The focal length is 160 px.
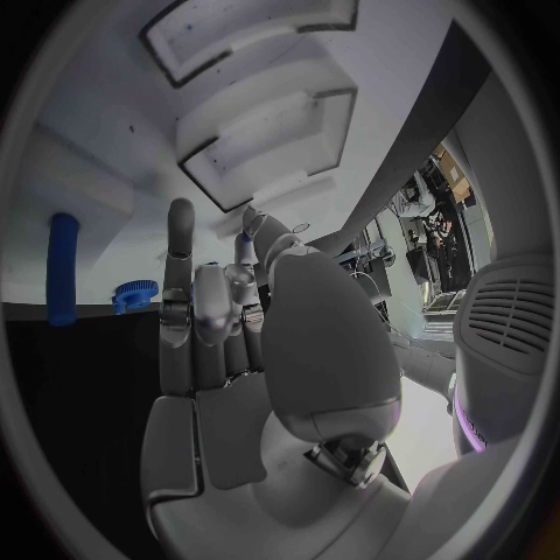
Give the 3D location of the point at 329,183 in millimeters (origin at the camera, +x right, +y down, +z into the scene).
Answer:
(45, -64, 118)

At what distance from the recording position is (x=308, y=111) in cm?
5.7

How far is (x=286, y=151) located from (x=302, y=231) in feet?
0.400

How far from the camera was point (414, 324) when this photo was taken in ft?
8.153

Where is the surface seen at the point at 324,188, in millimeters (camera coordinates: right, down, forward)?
(41, -61, 119)

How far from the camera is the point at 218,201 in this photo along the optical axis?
7.0cm

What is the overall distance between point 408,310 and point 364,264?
2321 mm

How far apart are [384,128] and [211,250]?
0.174 m

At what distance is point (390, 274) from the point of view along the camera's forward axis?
9.028 ft

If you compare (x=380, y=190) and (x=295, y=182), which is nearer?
(x=295, y=182)

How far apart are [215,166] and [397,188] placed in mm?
242

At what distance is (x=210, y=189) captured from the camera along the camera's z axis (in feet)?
0.205

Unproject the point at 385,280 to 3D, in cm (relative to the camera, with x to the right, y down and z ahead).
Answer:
(112.0, 1.0, 137.7)

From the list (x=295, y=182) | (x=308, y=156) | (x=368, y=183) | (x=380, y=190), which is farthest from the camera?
(x=380, y=190)

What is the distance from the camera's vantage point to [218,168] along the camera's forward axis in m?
0.073

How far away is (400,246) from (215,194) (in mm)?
3705

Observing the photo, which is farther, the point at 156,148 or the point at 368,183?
the point at 368,183

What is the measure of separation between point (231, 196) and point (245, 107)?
4.1 centimetres

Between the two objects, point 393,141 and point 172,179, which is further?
point 393,141

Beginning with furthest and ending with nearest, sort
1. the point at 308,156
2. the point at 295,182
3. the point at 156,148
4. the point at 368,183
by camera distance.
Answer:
the point at 368,183 > the point at 295,182 > the point at 308,156 > the point at 156,148

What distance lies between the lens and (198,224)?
0.373 feet

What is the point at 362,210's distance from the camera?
22.3 centimetres

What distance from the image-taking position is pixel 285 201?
12.2 cm
